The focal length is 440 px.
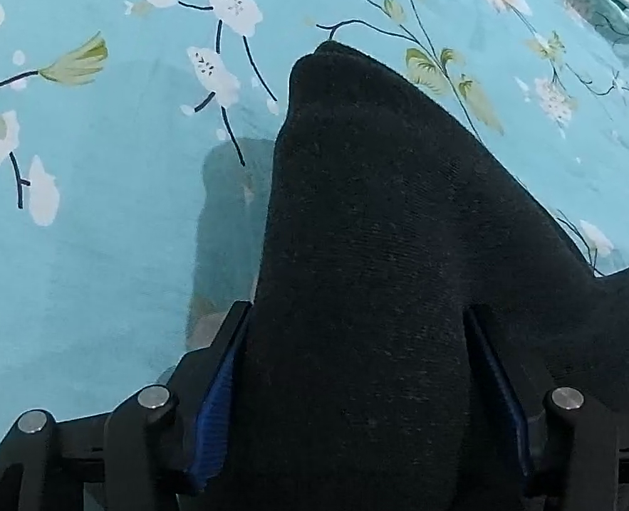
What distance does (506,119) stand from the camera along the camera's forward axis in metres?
0.260

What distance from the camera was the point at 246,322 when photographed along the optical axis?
109 mm

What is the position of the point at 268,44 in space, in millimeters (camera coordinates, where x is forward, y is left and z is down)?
(171, 21, -89)

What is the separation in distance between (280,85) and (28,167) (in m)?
0.104

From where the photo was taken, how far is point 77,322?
0.102 meters

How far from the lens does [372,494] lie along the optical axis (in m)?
0.080

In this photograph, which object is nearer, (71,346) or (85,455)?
(85,455)

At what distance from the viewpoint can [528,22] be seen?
0.356 metres

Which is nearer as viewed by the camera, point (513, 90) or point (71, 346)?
point (71, 346)

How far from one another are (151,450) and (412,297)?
0.063m

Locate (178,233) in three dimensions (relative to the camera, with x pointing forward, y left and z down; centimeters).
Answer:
(12.6, 4.0, -0.6)

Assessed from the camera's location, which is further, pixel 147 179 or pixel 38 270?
pixel 147 179

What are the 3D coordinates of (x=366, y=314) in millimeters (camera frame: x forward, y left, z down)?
(93, -11, 13)

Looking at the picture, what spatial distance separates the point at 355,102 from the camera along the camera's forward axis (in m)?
0.111

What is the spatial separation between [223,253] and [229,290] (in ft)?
0.039

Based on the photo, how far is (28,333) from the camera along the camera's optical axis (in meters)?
0.094

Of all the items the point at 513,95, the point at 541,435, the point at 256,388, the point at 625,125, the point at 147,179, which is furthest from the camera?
the point at 625,125

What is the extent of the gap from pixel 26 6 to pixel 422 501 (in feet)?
0.625

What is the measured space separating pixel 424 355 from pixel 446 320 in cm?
1.1

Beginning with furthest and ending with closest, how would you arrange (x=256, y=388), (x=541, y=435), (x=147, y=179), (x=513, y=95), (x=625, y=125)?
(x=625, y=125)
(x=513, y=95)
(x=147, y=179)
(x=256, y=388)
(x=541, y=435)

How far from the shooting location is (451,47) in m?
0.253

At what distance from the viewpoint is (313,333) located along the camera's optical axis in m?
0.094

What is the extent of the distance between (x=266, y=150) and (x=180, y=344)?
75 mm
